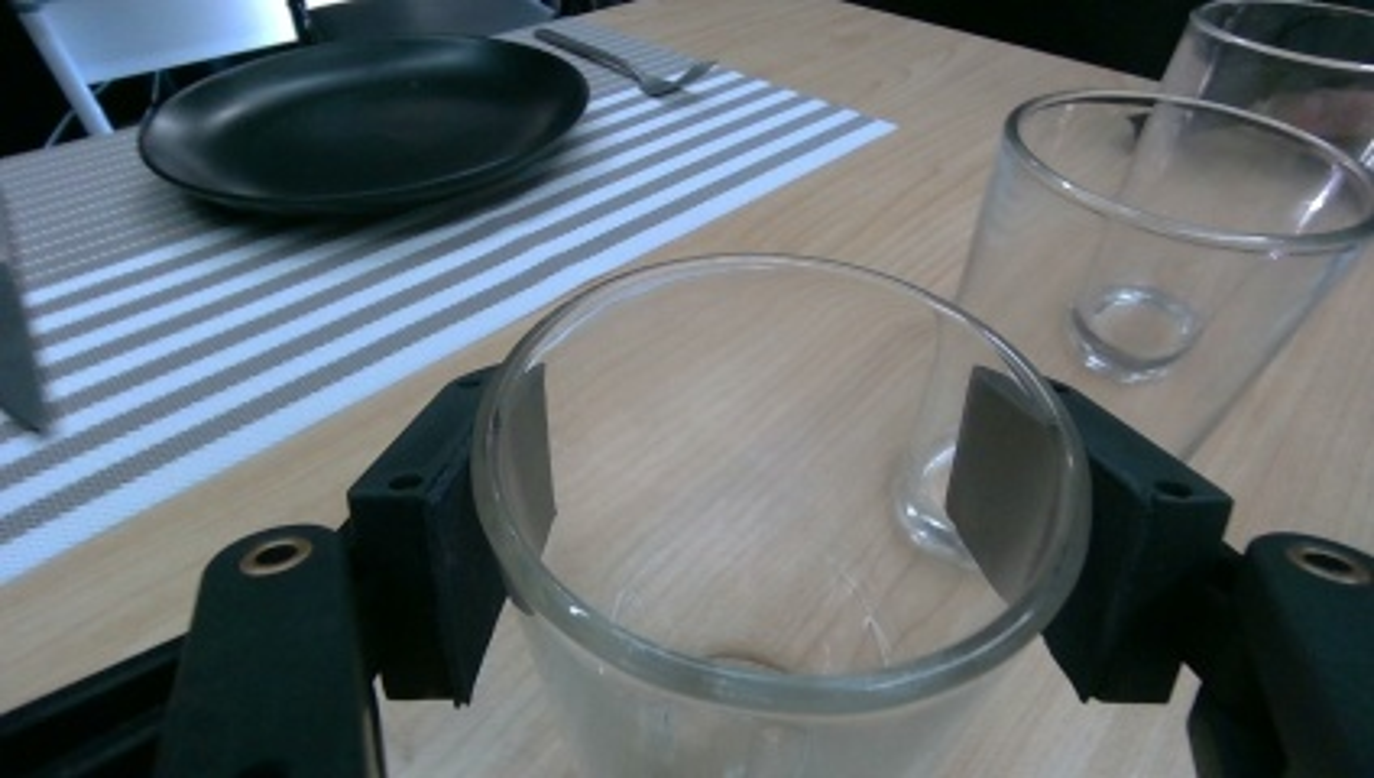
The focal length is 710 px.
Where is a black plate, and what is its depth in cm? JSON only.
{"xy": [367, 111], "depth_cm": 38.9}
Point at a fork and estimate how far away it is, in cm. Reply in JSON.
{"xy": [607, 59], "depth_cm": 47.3}
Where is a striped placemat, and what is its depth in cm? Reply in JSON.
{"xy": [244, 309], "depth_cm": 27.2}
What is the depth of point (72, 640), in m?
0.174
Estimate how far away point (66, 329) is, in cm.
26.2
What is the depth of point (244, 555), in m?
0.066
